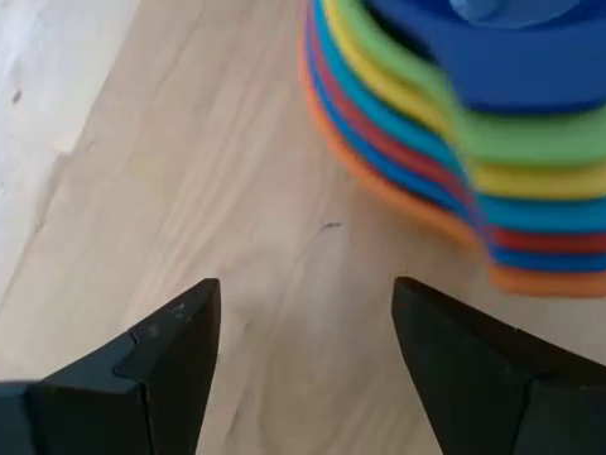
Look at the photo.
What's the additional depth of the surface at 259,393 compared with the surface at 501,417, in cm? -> 4.9
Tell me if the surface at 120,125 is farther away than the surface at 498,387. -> Yes
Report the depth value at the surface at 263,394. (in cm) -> 11.6
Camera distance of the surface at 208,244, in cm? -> 12.8
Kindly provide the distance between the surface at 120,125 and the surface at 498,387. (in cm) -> 13.8
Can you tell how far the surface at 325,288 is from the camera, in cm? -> 12.0
